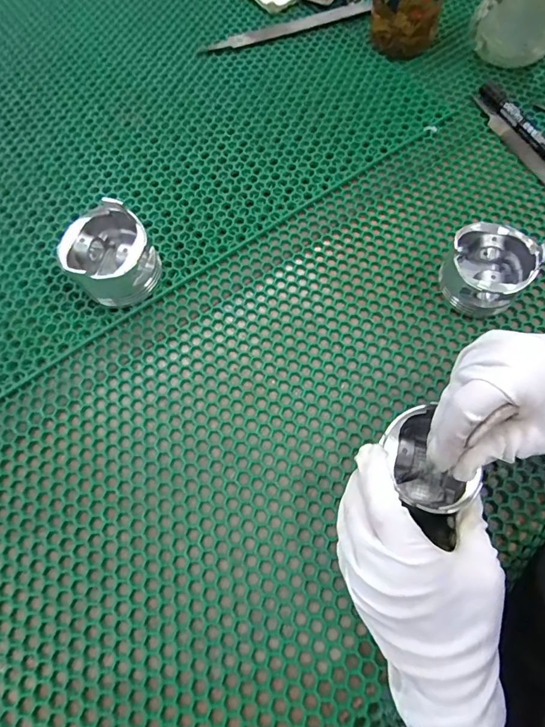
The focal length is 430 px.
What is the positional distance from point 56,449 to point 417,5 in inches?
22.68

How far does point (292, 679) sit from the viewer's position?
289 mm

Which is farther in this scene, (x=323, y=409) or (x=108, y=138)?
(x=108, y=138)

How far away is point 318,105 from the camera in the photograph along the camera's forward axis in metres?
0.47

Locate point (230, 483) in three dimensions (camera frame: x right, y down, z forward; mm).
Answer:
(-30, 94, 341)

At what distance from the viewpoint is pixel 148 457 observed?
0.35 metres

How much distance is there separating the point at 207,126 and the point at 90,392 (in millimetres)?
313

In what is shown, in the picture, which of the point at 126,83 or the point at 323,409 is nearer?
the point at 323,409

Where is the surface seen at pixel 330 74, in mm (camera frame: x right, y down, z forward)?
(70, -339, 487)

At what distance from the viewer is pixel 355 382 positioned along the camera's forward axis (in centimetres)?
36.0

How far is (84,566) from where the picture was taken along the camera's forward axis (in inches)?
12.97

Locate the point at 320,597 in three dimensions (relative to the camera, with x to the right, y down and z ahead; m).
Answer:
(0.036, 0.166, 0.304)

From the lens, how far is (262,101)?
48.1 centimetres

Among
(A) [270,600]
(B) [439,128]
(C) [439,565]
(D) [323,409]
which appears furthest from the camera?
(B) [439,128]

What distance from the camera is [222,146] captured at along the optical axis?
462 mm

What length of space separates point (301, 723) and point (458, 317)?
0.33m

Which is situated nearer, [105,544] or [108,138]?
[105,544]

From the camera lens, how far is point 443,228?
1.334ft

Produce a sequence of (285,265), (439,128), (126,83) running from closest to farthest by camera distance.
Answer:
(285,265) → (439,128) → (126,83)

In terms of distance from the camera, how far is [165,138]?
476mm

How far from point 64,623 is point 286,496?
0.17 m

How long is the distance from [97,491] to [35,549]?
0.06 meters

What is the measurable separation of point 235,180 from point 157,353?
0.658ft
